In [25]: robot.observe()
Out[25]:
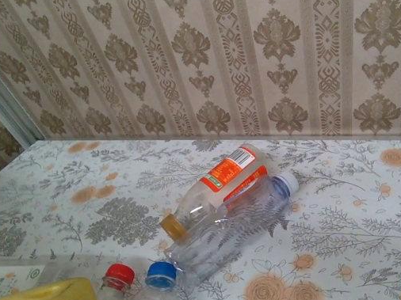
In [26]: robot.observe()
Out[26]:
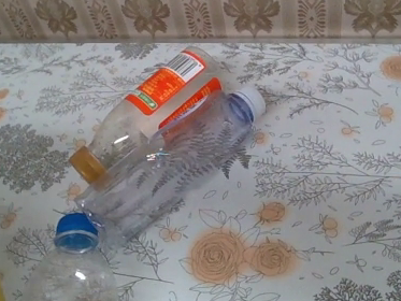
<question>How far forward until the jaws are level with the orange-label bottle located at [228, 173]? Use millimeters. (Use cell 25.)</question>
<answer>287</answer>
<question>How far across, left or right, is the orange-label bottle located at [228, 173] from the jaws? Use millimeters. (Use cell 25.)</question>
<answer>left: 20</answer>
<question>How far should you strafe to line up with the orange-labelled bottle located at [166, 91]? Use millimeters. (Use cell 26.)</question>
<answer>left: 35</answer>
